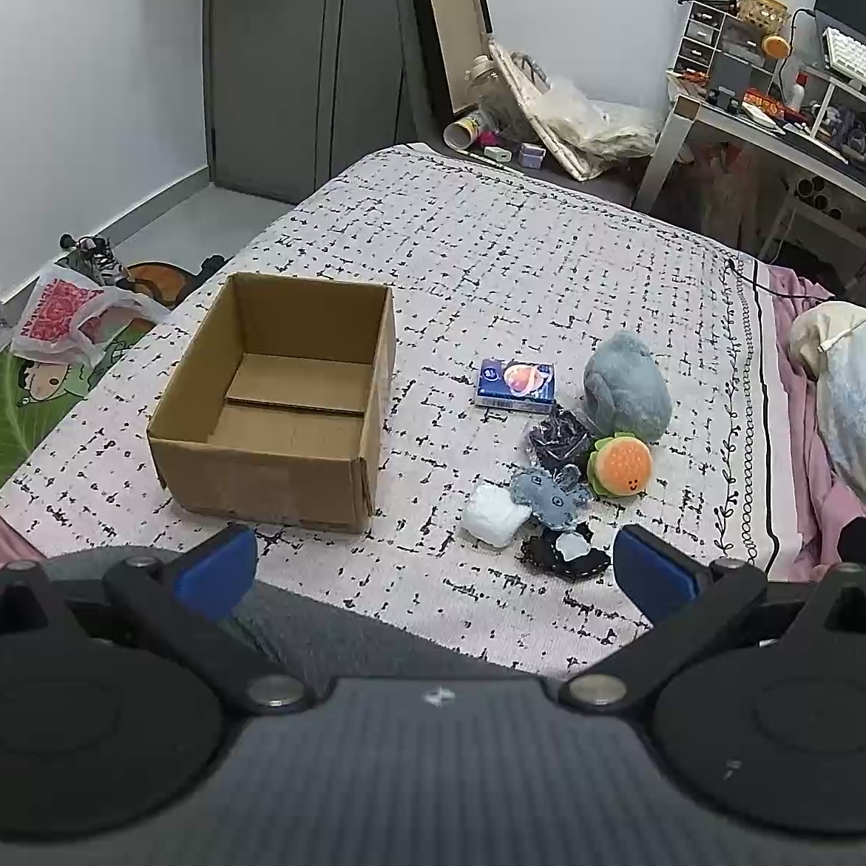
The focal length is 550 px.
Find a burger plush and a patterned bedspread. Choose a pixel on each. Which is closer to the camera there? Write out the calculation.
Burger plush: at (621, 465), depth ≈ 43.4 cm
Patterned bedspread: at (518, 253), depth ≈ 72.2 cm
Compare the depths: 43.4 < 72.2
Closer to the camera: burger plush
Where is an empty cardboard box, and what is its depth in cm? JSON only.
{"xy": [277, 397], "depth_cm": 49.9}
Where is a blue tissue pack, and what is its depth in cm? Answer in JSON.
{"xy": [515, 384], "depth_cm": 51.3}
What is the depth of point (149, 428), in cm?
34.5
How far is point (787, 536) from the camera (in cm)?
44.1
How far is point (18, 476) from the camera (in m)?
0.382
